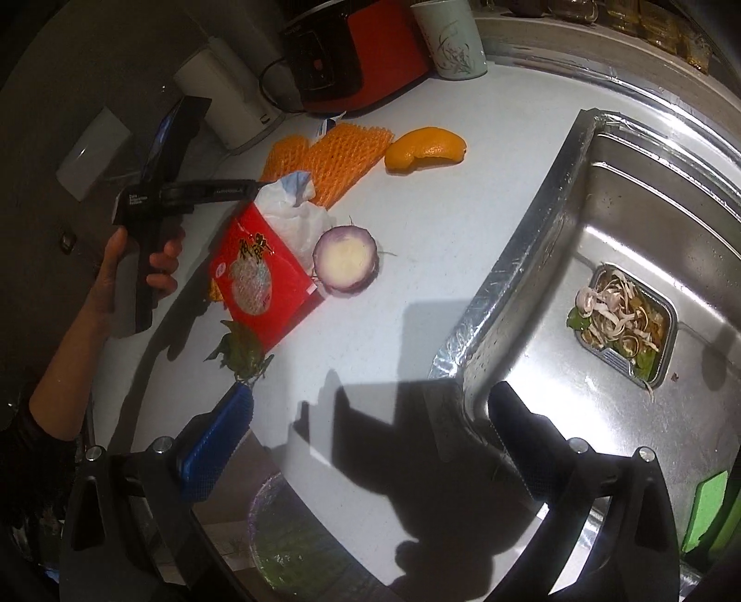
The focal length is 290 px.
Is the width of the purple onion @ (345,260) greater than 7 cm?
Nope.

Camera directions only: what left/right, up/down and forward/back move takes the red packet @ (264,278) to the purple onion @ (345,260)?
6.9 cm right, 1.0 cm up, 2.3 cm back.

